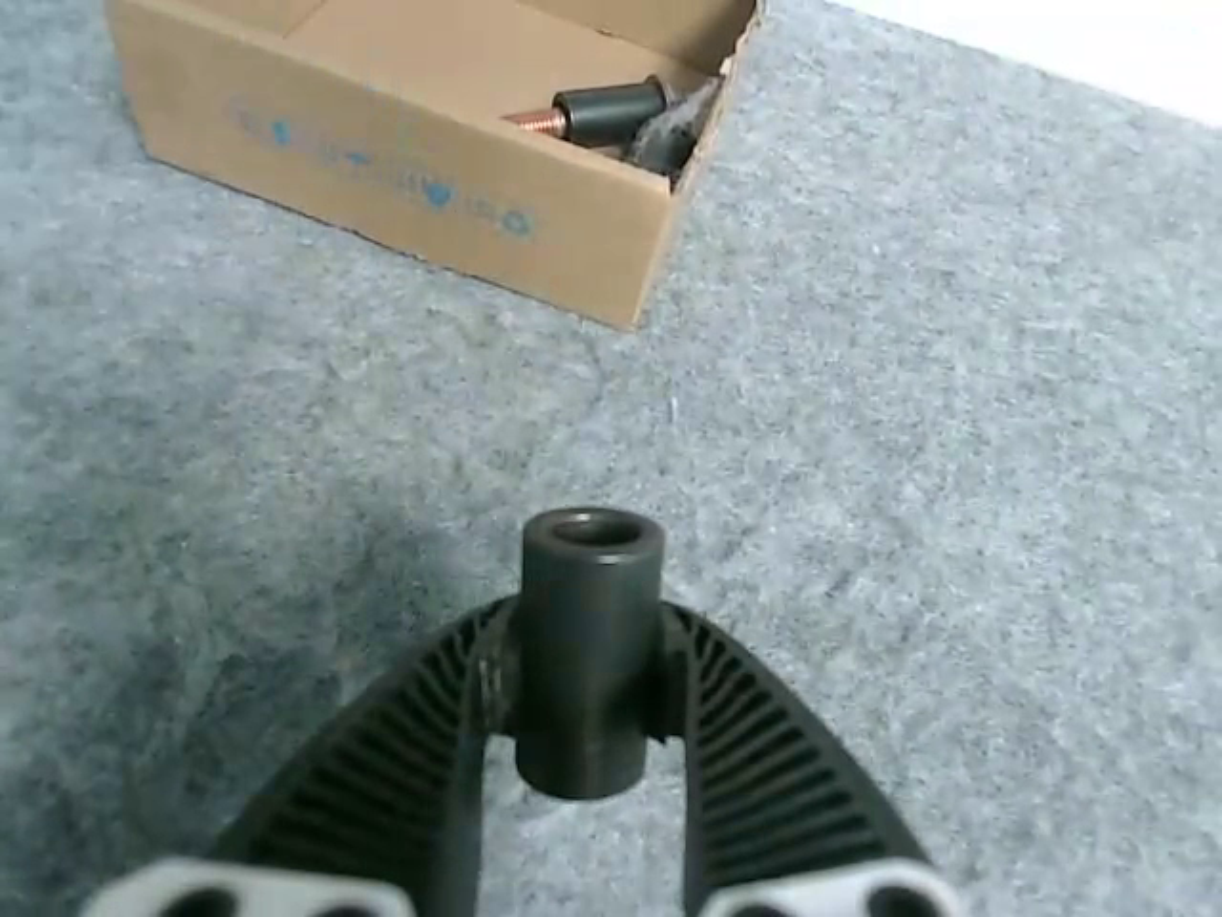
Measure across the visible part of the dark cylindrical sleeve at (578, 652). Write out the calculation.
Actual size ≈ 2.0 cm
Edges: (519, 652), (661, 654)
Size in pixels = √((661 - 519)² + (654 - 652)²) = 142 px
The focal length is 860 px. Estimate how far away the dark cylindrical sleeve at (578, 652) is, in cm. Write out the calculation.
Depth = focal length × actual size / size in pixels = 860 × 2.0 / 142 = 12.1 cm
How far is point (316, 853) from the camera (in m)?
0.079
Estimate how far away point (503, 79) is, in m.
0.306
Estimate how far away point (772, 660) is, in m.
0.198
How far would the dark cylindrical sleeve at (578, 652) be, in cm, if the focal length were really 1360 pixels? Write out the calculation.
Depth = focal length × actual size / size in pixels = 1360 × 2.0 / 142 = 19.2 cm
